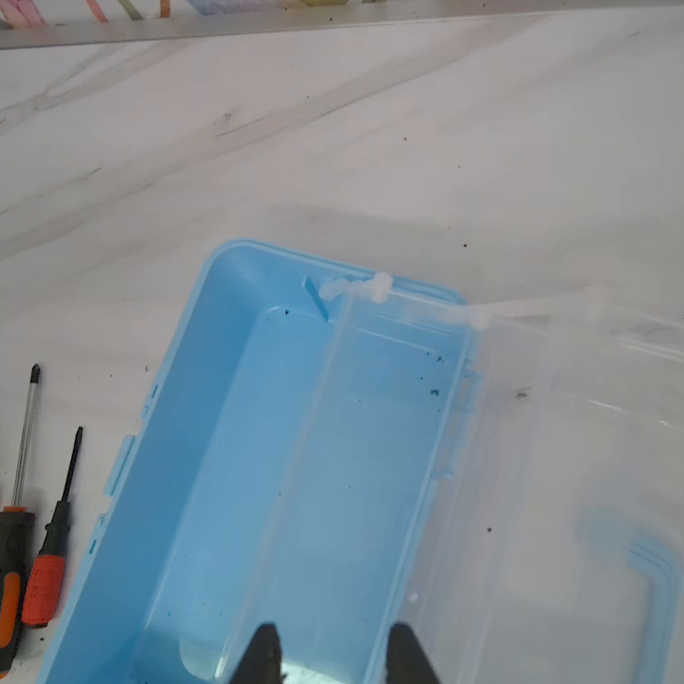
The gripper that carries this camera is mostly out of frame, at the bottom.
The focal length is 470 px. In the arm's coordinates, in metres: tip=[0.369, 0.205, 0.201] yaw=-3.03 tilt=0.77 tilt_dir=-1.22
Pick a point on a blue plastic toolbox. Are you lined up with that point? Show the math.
Blue plastic toolbox: pixel (395, 454)
Spot straight below the gripper: (397, 573)
Error right in the picture: about 0.002 m
Error up in the picture: about 0.064 m
Picture right, in the arm's axes = (cos(yaw), sin(yaw)) = (cos(-3.03), sin(-3.03)) = (-0.994, -0.111)
Picture up, in the arm's axes = (-sin(yaw), cos(yaw)) = (0.111, -0.994)
Move = error right * picture right + error up * picture up = 0.002 * (-0.994, -0.111) + 0.064 * (0.111, -0.994) = (0.005, -0.064) m
Target = tip + move = (0.369, 0.205) + (0.005, -0.064) = (0.374, 0.141) m
Distance to move = sqrt(0.005^2 + (-0.064)^2) = 0.064 m
Lined up (within 0.02 m)? 0.064 >= 0.02, so no
